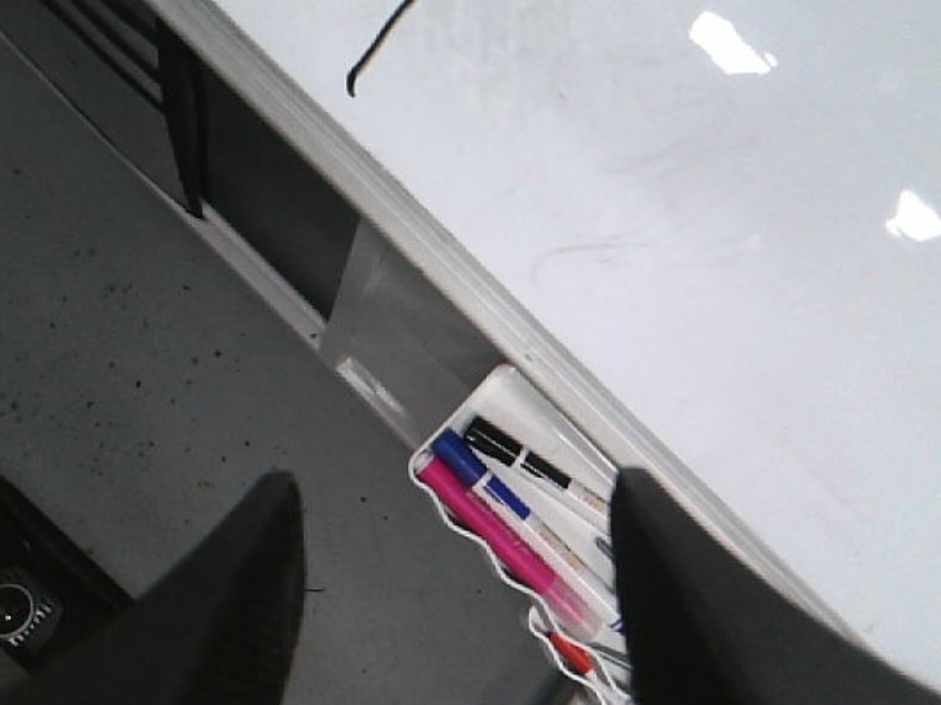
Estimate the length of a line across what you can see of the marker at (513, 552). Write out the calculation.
True size ≈ 13.3 cm
Endpoints: (418, 456), (594, 635)
Size in pixels = √((594 − 418)² + (635 − 456)²) = 251 px
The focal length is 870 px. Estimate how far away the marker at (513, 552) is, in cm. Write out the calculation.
Distance = focal length × true size / size in pixels = 870 × 13.3 / 251 = 46.1 cm
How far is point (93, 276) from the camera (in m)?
1.144
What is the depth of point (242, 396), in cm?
113.9
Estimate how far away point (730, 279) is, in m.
0.302
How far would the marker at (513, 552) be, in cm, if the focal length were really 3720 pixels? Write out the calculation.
Distance = focal length × true size / size in pixels = 3720 × 13.3 / 251 = 197.1 cm
